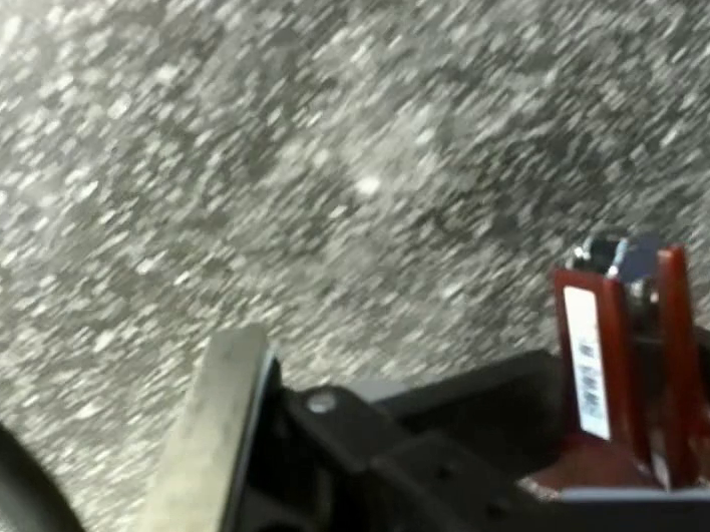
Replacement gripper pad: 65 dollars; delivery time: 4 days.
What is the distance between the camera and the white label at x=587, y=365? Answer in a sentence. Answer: Along the camera's viewing axis, the white label at x=587, y=365 is 5.2 inches out.
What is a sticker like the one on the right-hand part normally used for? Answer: It is normally used to identify or mark the item it is stuck to.
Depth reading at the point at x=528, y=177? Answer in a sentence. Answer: The scene depth at the point at x=528, y=177 is 8.5 inches.
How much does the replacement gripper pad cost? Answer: 65 dollars
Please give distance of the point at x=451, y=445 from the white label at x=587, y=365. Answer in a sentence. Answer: In the real scene, the point at x=451, y=445 and the white label at x=587, y=365 are separated by 2.0 inches, point to point.
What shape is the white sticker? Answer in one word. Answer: Rectangular
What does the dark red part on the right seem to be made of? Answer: It seems to be made of smooth, hard plastic.
